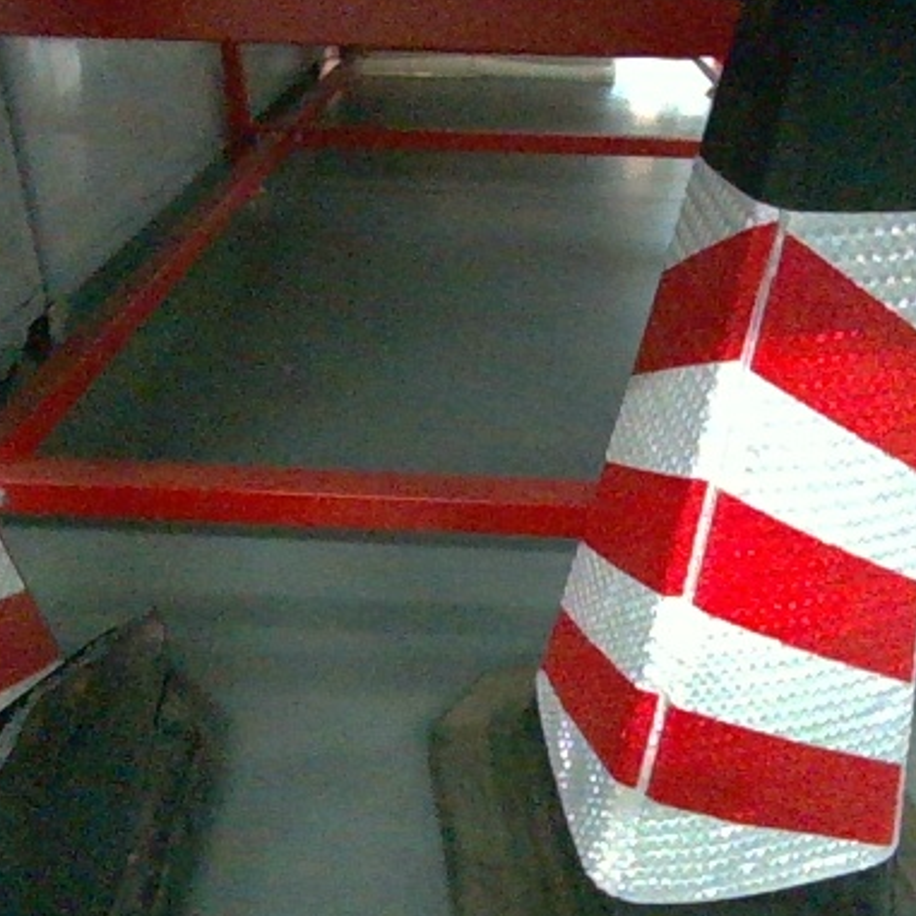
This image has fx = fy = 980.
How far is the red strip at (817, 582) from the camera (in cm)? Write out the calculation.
True size ≈ 5.8 cm
Edge pixels: (791, 642), (834, 548)
Size in pixels = √((834 − 791)² + (642 − 548)²) = 103 px
Distance from the camera = focal length × true size / size in pixels = 980 × 5.8 / 103 = 55.2 cm
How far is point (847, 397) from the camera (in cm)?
46.8
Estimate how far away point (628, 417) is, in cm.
56.8
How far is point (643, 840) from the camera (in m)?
0.574
